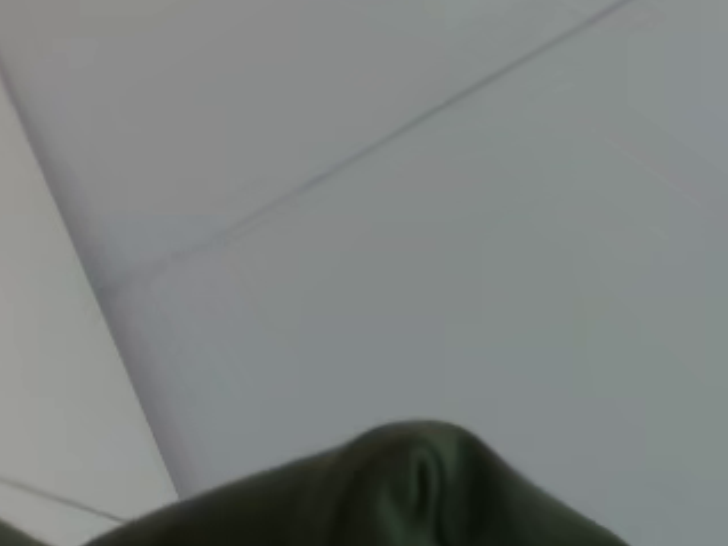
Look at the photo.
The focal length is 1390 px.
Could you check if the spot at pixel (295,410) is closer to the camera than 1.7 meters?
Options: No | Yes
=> Yes
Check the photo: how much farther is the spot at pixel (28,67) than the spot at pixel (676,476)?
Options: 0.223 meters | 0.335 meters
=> 0.223 meters
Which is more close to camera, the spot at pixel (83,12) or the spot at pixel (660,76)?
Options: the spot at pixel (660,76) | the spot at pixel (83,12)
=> the spot at pixel (660,76)
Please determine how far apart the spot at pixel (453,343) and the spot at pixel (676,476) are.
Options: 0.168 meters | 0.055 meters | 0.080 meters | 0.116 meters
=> 0.168 meters
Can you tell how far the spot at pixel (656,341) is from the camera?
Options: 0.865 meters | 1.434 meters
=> 0.865 meters
